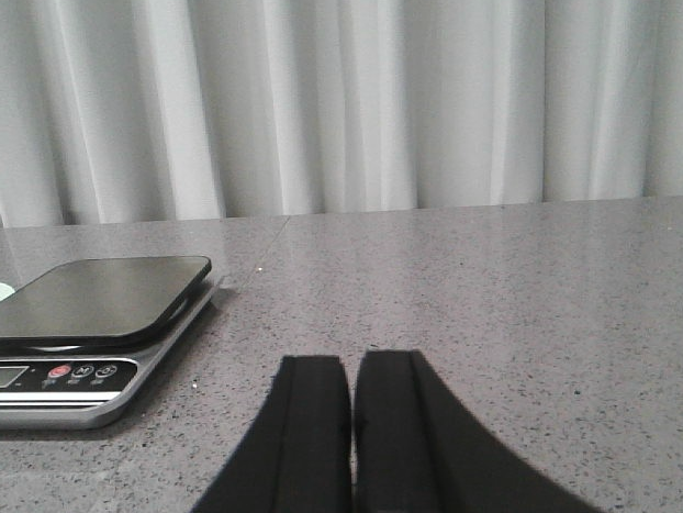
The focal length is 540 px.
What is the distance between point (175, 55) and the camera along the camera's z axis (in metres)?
0.69

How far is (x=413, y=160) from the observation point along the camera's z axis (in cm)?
72.1

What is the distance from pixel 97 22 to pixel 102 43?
2.5cm

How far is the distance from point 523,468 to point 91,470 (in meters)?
0.27

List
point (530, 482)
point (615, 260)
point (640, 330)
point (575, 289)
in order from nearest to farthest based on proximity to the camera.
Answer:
1. point (530, 482)
2. point (640, 330)
3. point (575, 289)
4. point (615, 260)

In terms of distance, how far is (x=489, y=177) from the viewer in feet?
2.37

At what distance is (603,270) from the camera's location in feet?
1.60

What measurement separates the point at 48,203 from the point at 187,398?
1.889ft

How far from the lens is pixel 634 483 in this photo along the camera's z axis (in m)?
0.25

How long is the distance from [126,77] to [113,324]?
48.8cm

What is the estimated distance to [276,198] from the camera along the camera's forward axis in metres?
0.76

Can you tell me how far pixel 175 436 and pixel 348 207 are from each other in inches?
19.43

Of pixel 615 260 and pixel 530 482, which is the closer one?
pixel 530 482

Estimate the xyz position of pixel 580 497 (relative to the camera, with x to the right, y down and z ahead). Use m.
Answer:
(0.106, 0.106, 0.244)

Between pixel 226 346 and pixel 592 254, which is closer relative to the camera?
pixel 226 346

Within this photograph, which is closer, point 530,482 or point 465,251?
point 530,482

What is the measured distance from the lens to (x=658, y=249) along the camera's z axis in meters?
0.53

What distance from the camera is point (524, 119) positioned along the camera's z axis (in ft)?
2.27

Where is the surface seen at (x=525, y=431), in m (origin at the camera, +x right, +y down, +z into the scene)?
(0.097, 0.092, 0.289)

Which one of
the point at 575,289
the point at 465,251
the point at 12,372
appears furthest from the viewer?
the point at 465,251

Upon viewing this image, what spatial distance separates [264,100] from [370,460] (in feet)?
2.29

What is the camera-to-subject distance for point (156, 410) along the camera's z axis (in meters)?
0.33

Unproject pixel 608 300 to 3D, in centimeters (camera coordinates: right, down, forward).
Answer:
(21.0, 3.4, 42.9)
